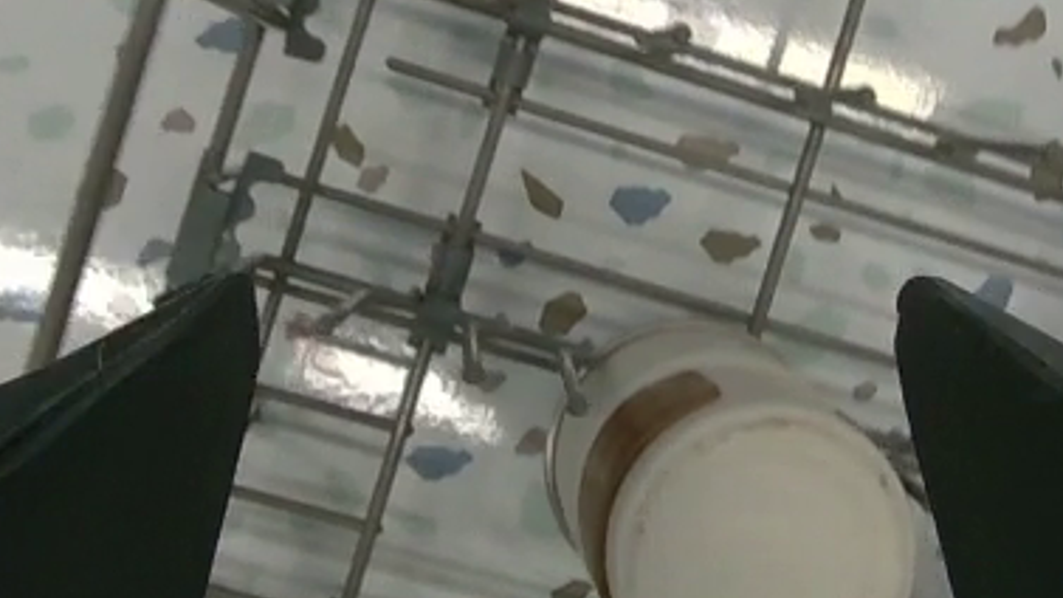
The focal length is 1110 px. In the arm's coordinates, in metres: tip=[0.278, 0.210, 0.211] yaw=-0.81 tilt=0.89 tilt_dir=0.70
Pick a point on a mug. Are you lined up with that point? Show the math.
Mug: at (737, 520)
Going straight down, the gripper lands at: (530, 233)
Gap right in the picture ≈ 0.037 m
Gap up in the picture ≈ -0.052 m
Picture right, in the arm's axes = (cos(yaw), sin(yaw)) = (cos(-0.81), sin(-0.81)) = (0.689, -0.724)
Picture up, in the arm's axes = (-sin(yaw), cos(yaw)) = (0.724, 0.689)
Move = gap right × picture right + gap up × picture up = 0.037 × (0.689, -0.724) + (-0.052) × (0.724, 0.689) = (-0.012, -0.063) m
Goal = tip + move = (0.278, 0.210) + (-0.012, -0.063) = (0.266, 0.147) m
Distance to move = √((-0.012)² + (-0.063)²) = 0.064 m
Lined up (within 0.02 m)? 0.064 ≥ 0.02, so no
